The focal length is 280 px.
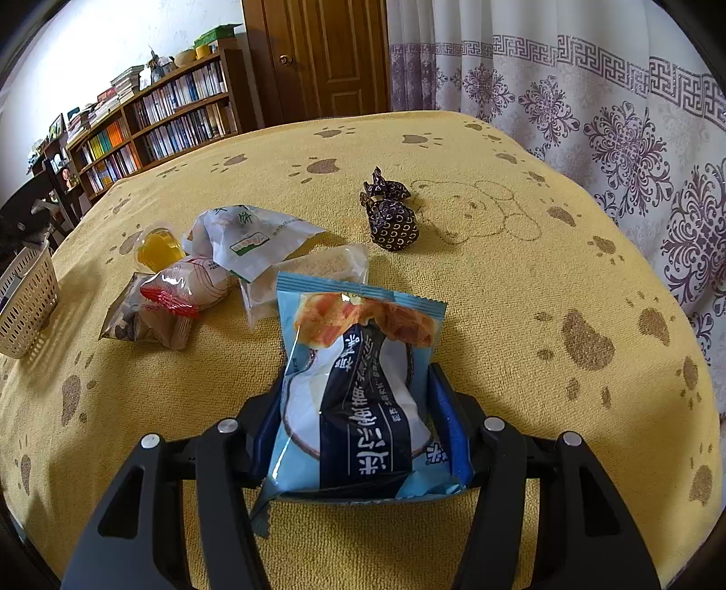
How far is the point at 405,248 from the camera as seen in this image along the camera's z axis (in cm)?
18.5

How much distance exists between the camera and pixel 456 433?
73mm

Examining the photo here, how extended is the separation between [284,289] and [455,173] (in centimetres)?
23.0

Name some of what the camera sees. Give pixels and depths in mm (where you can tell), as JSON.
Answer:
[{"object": "blue snack bag", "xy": [359, 381], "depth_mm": 83}, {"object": "jelly cup", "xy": [159, 250], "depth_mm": 174}, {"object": "brownish packet", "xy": [127, 322], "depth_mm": 135}, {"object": "clear cake pack", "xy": [309, 272]}, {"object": "red-and-white packet", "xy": [186, 286], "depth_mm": 140}, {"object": "white wrapper", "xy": [245, 241], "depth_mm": 163}]

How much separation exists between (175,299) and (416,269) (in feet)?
0.485

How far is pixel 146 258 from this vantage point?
17.0 cm

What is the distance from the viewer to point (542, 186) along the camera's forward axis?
0.791 ft

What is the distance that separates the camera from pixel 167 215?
266 mm

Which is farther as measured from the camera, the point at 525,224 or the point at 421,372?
the point at 525,224

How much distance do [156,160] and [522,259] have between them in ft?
6.886

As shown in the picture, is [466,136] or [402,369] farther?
[466,136]

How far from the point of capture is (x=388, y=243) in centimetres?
17.6

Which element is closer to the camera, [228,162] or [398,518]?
[398,518]

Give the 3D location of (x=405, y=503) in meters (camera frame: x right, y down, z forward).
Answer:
(0.018, 0.082, 0.089)

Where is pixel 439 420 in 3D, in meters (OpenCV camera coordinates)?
(0.027, 0.041, 0.086)

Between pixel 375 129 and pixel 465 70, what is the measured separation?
53.9 cm

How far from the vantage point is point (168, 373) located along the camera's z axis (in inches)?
5.29

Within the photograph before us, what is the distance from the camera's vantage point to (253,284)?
148mm
